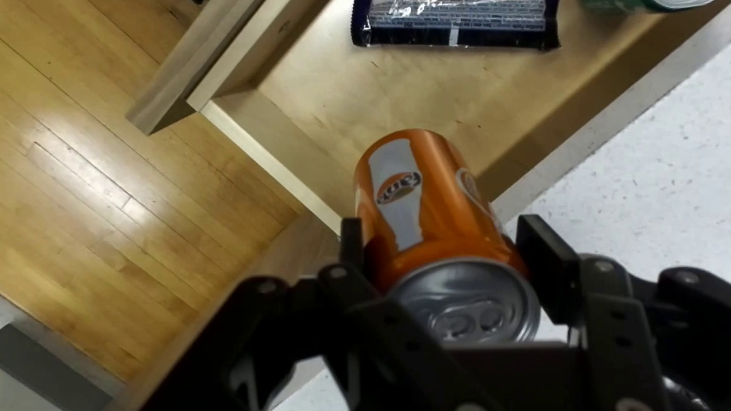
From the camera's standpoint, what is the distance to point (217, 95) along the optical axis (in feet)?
1.04

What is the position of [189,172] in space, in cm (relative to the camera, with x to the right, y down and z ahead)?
(-46.8, -8.7, 120.8)

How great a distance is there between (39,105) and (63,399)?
892 millimetres

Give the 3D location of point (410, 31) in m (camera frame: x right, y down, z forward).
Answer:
(0.034, -0.133, 0.351)

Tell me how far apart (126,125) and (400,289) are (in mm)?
1236

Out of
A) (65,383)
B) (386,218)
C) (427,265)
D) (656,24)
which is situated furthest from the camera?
(65,383)

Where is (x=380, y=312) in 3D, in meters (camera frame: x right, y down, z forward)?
(0.003, 0.023, 0.099)

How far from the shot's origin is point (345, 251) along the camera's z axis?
0.14m

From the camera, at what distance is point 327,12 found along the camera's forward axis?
1.208 feet

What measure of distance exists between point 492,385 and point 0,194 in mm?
1591

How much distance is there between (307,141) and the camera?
396mm

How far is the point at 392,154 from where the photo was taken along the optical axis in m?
0.19

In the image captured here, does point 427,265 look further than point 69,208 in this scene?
No

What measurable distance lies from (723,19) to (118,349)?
1.63 m

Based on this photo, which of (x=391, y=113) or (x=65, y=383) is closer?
(x=391, y=113)

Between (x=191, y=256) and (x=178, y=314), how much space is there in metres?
0.21

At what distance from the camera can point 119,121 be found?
46.19 inches

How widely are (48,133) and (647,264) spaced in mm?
1388

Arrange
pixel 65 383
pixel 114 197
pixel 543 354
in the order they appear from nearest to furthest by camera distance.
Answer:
pixel 543 354 → pixel 114 197 → pixel 65 383

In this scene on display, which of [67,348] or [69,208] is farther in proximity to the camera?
[67,348]

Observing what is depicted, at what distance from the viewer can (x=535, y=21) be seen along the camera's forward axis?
0.34 m

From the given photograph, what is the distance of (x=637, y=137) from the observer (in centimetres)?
24.0

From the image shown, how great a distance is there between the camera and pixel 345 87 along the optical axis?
388mm
